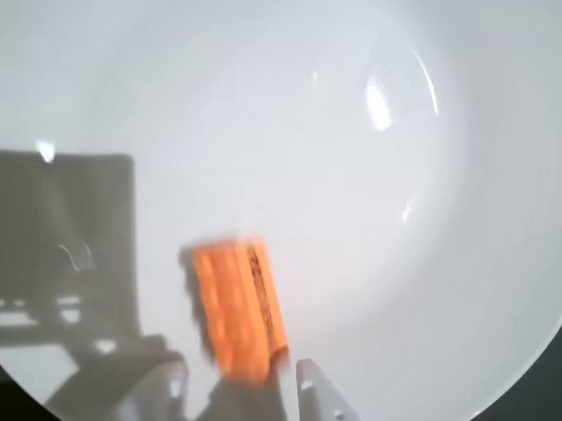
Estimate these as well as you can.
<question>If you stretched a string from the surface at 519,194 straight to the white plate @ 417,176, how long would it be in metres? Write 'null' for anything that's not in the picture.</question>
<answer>0.028</answer>
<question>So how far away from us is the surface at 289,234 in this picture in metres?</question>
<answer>0.120</answer>
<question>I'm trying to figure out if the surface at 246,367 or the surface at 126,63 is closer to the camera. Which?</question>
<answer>surface at 246,367</answer>
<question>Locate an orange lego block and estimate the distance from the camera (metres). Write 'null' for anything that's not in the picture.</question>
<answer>239,305, 0.105 meters</answer>
